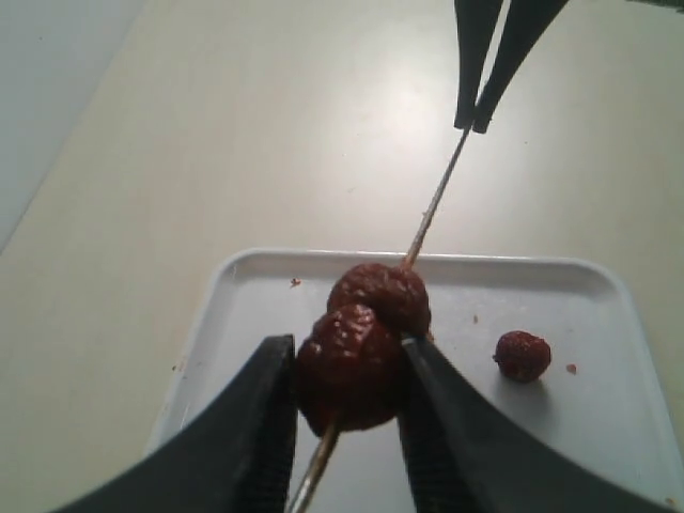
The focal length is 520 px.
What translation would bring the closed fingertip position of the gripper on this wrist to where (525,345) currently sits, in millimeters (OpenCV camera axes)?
(94, 27, 154)

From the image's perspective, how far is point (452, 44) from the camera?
55.0 centimetres

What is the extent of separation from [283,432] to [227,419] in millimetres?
22

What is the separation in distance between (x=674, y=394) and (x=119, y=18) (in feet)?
2.170

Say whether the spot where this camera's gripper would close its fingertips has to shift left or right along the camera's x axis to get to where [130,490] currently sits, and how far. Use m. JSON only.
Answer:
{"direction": "left", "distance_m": 0.027}

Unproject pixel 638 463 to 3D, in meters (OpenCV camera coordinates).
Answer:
(0.143, 0.110, 0.254)

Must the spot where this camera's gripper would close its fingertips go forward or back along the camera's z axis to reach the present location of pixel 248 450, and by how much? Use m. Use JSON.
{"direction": "back", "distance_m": 0.047}

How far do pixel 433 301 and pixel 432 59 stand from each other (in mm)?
300

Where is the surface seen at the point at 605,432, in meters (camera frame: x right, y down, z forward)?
(0.133, 0.100, 0.265)

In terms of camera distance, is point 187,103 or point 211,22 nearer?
point 187,103

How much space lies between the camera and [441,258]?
0.347 metres

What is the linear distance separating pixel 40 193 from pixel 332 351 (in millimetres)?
435

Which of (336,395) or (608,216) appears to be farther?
(608,216)

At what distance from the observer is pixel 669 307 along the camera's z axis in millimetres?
312

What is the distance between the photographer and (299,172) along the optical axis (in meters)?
0.433

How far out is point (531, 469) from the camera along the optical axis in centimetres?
6.6

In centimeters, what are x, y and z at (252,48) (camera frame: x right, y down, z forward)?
(-9.7, -20.5, 59.0)

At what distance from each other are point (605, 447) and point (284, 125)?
1.152 ft

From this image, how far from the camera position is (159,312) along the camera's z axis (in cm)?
35.0

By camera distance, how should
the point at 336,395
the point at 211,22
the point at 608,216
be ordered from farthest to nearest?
the point at 211,22 > the point at 608,216 > the point at 336,395

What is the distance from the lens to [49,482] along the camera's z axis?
28.1 centimetres

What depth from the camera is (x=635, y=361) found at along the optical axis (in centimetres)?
28.9

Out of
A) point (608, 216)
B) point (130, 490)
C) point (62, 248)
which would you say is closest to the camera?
point (130, 490)

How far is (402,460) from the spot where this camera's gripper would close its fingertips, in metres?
0.170

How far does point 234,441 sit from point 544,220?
0.335m

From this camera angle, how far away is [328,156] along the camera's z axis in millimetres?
444

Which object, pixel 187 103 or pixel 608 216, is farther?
pixel 187 103
